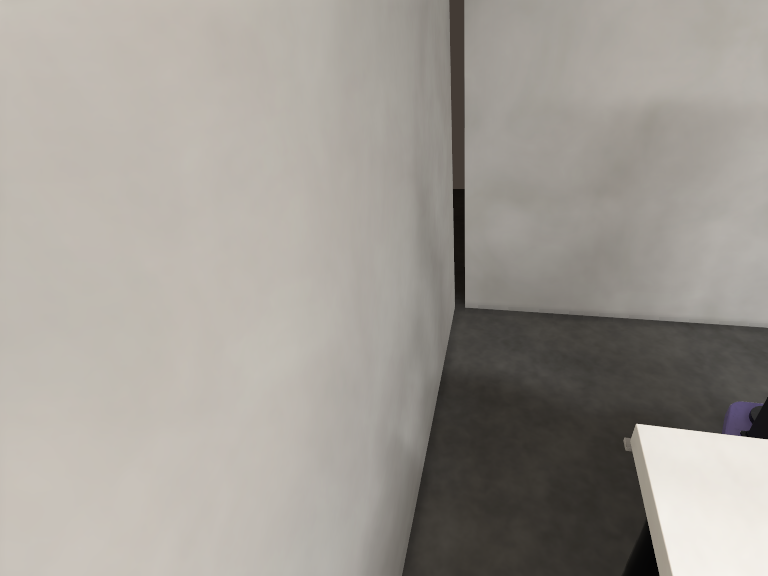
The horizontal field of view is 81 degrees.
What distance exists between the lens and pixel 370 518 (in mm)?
925

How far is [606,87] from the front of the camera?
1.585 meters

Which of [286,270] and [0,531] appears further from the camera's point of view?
[286,270]

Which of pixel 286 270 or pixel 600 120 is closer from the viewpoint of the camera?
pixel 286 270

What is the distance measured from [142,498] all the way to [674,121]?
1.896 m

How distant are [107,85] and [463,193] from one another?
10.858 ft

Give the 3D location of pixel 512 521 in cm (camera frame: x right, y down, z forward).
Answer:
(39.6, 72.0, 139.3)

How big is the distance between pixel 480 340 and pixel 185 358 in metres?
1.832

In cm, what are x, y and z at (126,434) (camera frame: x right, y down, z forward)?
(-17.2, 9.8, 30.2)

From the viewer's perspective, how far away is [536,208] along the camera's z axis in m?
1.898

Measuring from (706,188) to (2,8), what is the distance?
6.705ft

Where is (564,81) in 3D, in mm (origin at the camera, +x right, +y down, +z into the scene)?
(642, -734, 1606)

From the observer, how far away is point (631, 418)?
65.00 inches

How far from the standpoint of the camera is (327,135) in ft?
1.970

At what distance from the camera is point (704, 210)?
1.740 metres

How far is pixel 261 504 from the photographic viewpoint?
0.485 m

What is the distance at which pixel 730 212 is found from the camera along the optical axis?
5.648 feet

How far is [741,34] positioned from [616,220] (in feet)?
2.279

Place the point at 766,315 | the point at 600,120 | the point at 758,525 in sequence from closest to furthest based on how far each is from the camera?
the point at 758,525
the point at 600,120
the point at 766,315

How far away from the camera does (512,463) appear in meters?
1.553

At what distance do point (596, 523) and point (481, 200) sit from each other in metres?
1.248

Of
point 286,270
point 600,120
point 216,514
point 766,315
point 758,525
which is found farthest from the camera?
point 766,315

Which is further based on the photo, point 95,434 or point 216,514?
point 216,514
